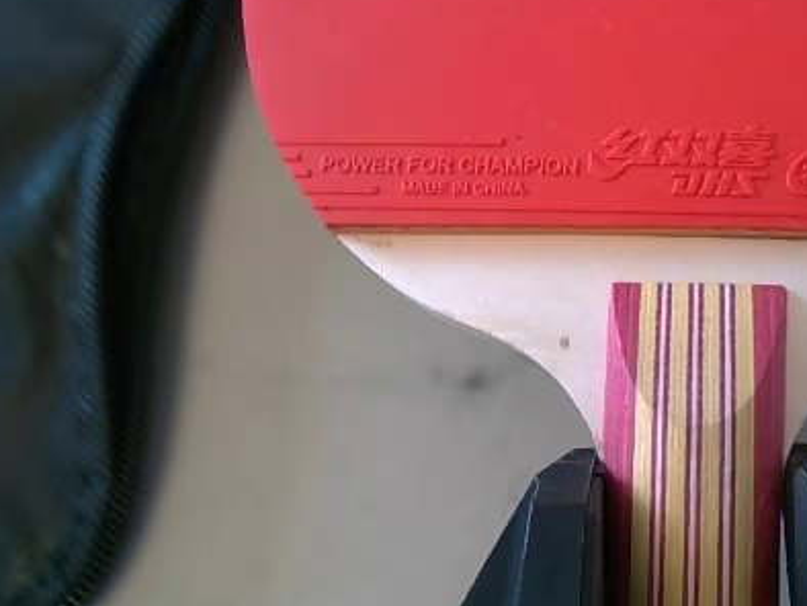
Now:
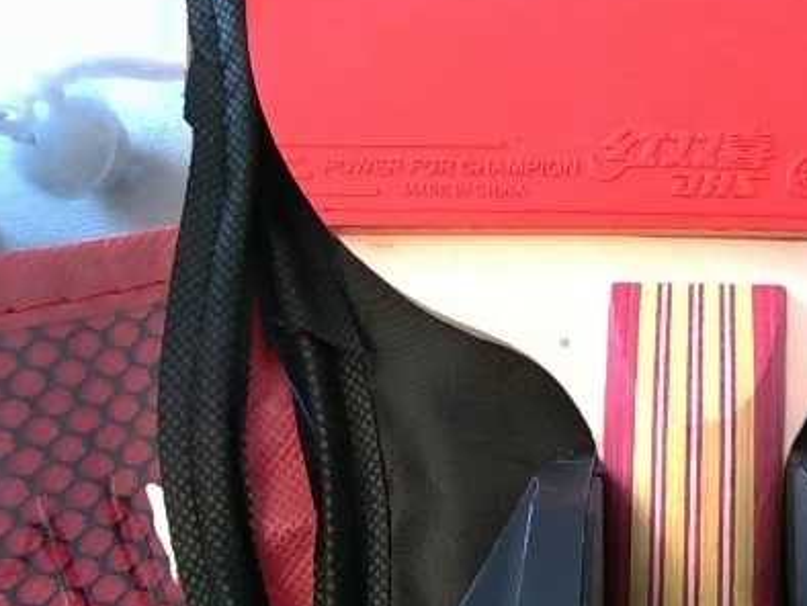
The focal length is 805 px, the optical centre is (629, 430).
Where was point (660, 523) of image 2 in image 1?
moved
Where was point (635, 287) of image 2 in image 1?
moved
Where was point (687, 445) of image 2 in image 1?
moved
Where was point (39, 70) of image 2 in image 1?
out of view
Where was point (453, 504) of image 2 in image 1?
out of view
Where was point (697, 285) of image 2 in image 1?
moved
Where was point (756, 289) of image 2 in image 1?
moved
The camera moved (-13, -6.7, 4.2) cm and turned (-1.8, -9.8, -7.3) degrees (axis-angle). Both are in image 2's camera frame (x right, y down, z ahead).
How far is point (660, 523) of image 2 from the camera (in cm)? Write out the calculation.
Match in image 1: it moved, so can't triangulate
Estimated depth ~ 11.4 cm
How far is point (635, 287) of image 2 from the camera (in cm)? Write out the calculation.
Match in image 1: it moved, so can't triangulate
Estimated depth ~ 12.1 cm
